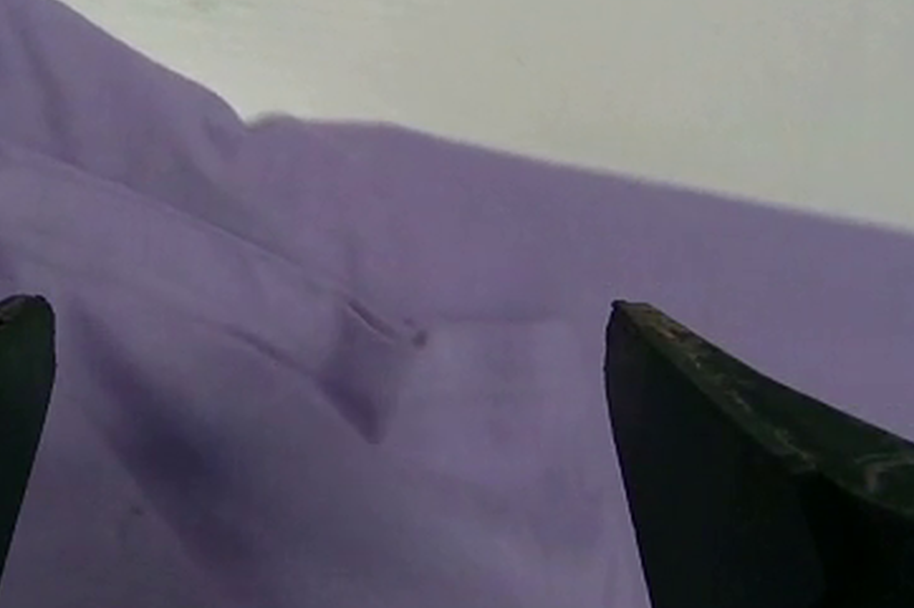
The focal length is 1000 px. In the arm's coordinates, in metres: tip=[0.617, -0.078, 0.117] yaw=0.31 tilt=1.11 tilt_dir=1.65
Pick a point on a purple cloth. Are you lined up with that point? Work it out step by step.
Purple cloth: pixel (329, 531)
Spot straight below the gripper: (176, 344)
Gap right in the picture ≈ 0.040 m
Gap up in the picture ≈ -0.045 m
Picture right, in the arm's axes = (cos(yaw), sin(yaw)) = (cos(0.31), sin(0.31)) = (0.952, 0.305)
Picture up, in the arm's axes = (-sin(yaw), cos(yaw)) = (-0.305, 0.952)
Move = gap right × picture right + gap up × picture up = 0.040 × (0.952, 0.305) + (-0.045) × (-0.305, 0.952) = (0.052, -0.031) m
Target = tip + move = (0.617, -0.078) + (0.052, -0.031) = (0.669, -0.109) m
Distance to move = √(0.052² + (-0.031)²) = 0.061 m
Lined up (within 0.02 m)? 0.061 ≥ 0.02, so no
